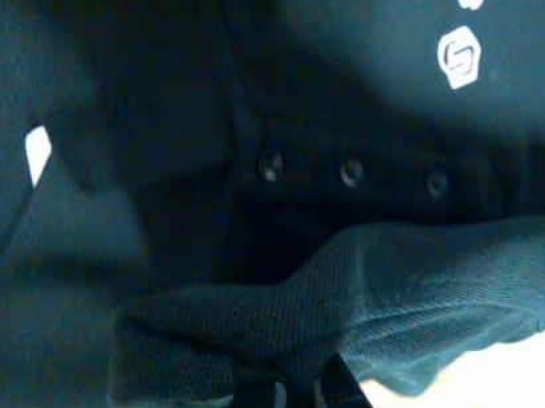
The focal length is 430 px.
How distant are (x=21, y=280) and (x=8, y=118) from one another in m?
0.053

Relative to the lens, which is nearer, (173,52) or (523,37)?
(173,52)

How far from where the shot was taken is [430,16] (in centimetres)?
17.0

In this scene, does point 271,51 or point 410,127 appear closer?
point 271,51

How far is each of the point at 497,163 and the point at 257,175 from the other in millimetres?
123

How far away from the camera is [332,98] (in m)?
0.169

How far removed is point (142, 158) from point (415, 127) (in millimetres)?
115

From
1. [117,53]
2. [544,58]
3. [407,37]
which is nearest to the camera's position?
[117,53]

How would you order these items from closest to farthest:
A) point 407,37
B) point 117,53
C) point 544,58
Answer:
point 117,53 < point 407,37 < point 544,58

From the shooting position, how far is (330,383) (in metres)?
0.070

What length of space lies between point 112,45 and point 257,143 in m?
0.057

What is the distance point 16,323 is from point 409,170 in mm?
160

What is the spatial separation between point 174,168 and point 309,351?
84 mm

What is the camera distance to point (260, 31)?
0.502 ft

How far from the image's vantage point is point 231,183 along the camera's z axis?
16.0 cm

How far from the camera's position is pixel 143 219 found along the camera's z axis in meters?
0.152

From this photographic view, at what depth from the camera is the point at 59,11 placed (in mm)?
129

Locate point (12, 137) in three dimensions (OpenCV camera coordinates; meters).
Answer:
(-0.081, -0.021, 0.138)

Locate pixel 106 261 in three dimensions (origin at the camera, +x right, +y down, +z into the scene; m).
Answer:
(-0.057, 0.020, 0.152)

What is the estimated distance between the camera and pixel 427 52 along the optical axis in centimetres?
17.5

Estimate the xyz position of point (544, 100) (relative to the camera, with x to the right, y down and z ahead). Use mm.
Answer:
(133, -51, 202)

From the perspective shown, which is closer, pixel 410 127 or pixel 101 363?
pixel 101 363

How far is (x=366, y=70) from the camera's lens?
0.169m
